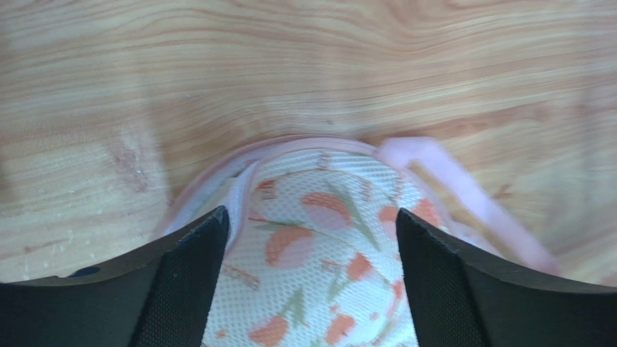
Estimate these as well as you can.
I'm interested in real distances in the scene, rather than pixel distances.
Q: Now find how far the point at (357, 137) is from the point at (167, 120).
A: About 12.1 centimeters apart.
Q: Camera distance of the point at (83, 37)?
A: The depth is 16.1 centimeters.
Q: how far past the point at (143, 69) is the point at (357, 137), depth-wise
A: The point at (357, 137) is farther by 4.5 centimeters.
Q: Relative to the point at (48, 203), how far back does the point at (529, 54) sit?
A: The gap is 8.3 centimeters.
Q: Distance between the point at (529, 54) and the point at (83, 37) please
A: About 31.0 centimeters, straight-line.
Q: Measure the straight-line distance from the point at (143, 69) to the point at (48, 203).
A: Best guess: 9.0 centimeters.
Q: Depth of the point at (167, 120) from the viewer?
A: 18.0 centimeters or so.
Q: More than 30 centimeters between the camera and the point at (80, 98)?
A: No.
